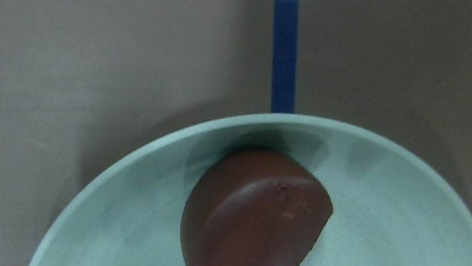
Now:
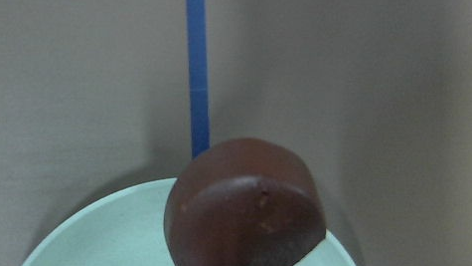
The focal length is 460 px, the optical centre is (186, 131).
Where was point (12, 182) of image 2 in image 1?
[41, 113]
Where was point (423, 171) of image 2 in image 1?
out of view
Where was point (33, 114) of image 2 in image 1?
[69, 23]
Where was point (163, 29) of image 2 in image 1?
out of view
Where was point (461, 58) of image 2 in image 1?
out of view
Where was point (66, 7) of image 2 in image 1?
out of view
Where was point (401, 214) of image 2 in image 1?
out of view
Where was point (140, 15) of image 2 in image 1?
out of view
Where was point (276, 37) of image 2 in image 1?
out of view
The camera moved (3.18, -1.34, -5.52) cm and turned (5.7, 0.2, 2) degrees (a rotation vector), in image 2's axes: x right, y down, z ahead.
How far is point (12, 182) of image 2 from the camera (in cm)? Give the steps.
Same point in image 1: (41, 113)
Lens distortion: small
Corrected for the turn = (41, 113) rotated by (-5.7, -0.2, -2) degrees = (39, 164)
Disparity in x = 39 - 12 = 27 px
Pixels from centre = 39 - 186 = -147 px
Depth = (focal length * move right - pixels from centre * move ahead) / disparity = (460 * 3.18 - (-147) * (-5.52)) / 27 = (1462.8 - 811.44) / 27 = 651.36 / 27 = 24.1 cm
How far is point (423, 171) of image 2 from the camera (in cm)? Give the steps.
Same point in image 1: out of view, so can't triangulate
Depth by eye ≈ 26.0 cm
